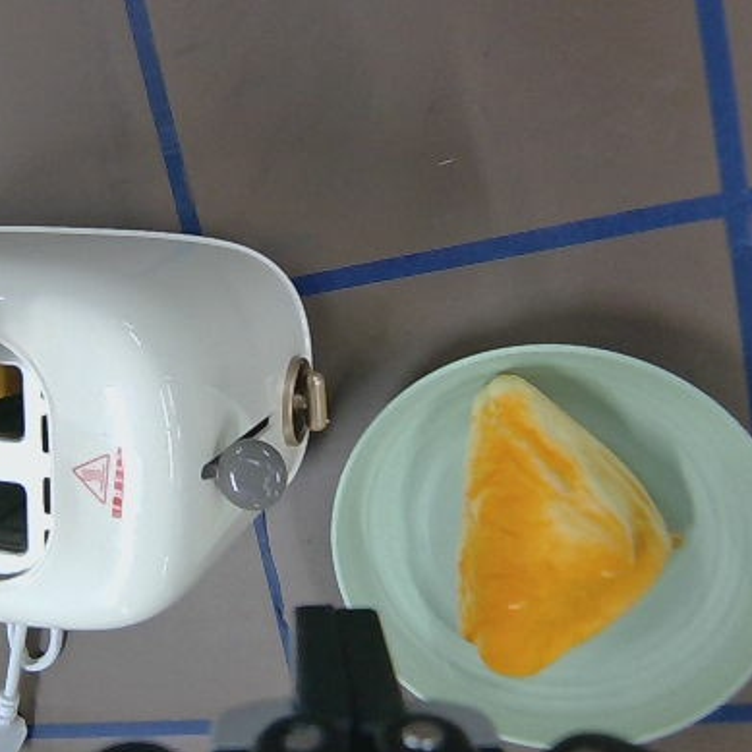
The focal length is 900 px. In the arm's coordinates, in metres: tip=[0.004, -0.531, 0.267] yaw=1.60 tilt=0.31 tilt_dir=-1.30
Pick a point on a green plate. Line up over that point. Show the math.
Green plate: at (700, 633)
Where the gripper would land: (458, 368)
Error right in the picture ~ 0.107 m
Error up in the picture ~ -0.123 m
Picture right, in the arm's axes = (cos(yaw), sin(yaw)) = (cos(1.60), sin(1.60)) = (-0.029, 1.000)
Picture up, in the arm's axes = (-sin(yaw), cos(yaw)) = (-1.000, -0.029)
Move = error right * picture right + error up * picture up = 0.107 * (-0.029, 1.000) + (-0.123) * (-1.000, -0.029) = (0.120, 0.111) m
Target = tip + move = (0.004, -0.531) + (0.120, 0.111) = (0.124, -0.420) m
Length of the move = sqrt(0.120**2 + 0.111**2) = 0.163 m
Already lined up (within 0.02 m)? 0.163 >= 0.02, so no
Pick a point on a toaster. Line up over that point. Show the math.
Toaster: at (64, 503)
Where the gripper would land: (458, 368)
Error right in the picture ~ -0.116 m
Error up in the picture ~ -0.021 m
Picture right, in the arm's axes = (cos(yaw), sin(yaw)) = (cos(1.60), sin(1.60)) = (-0.029, 1.000)
Picture up, in the arm's axes = (-sin(yaw), cos(yaw)) = (-1.000, -0.029)
Move = error right * picture right + error up * picture up = -0.116 * (-0.029, 1.000) + (-0.021) * (-1.000, -0.029) = (0.024, -0.115) m
Target = tip + move = (0.004, -0.531) + (0.024, -0.115) = (0.028, -0.646) m
Length of the move = sqrt(0.024**2 + (-0.115)**2) = 0.117 m
Already lined up (within 0.02 m)? 0.117 >= 0.02, so no
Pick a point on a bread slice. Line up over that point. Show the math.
Bread slice: at (567, 542)
Where the gripper would land: (458, 368)
Error right in the picture ~ 0.047 m
Error up in the picture ~ -0.067 m
Picture right, in the arm's axes = (cos(yaw), sin(yaw)) = (cos(1.60), sin(1.60)) = (-0.029, 1.000)
Picture up, in the arm's axes = (-sin(yaw), cos(yaw)) = (-1.000, -0.029)
Move = error right * picture right + error up * picture up = 0.047 * (-0.029, 1.000) + (-0.067) * (-1.000, -0.029) = (0.066, 0.049) m
Target = tip + move = (0.004, -0.531) + (0.066, 0.049) = (0.070, -0.482) m
Length of the move = sqrt(0.066**2 + 0.049**2) = 0.082 m
Already lined up (within 0.02 m)? 0.082 >= 0.02, so no
